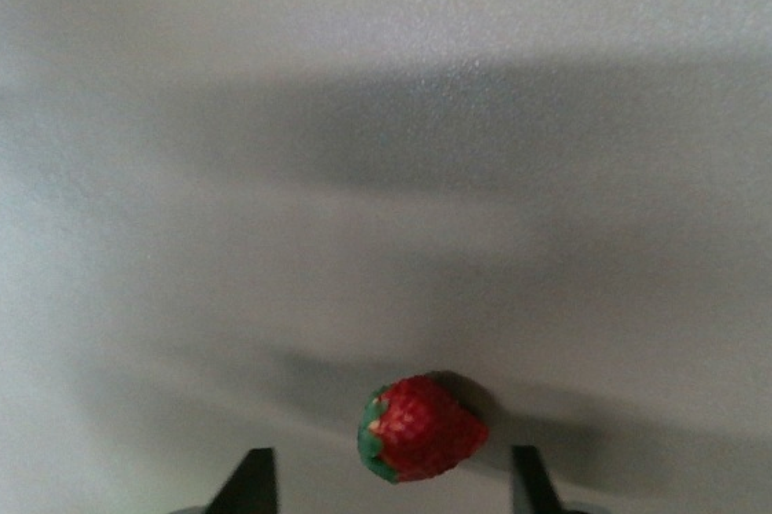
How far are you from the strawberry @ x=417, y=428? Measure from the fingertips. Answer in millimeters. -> About 26 millimeters.
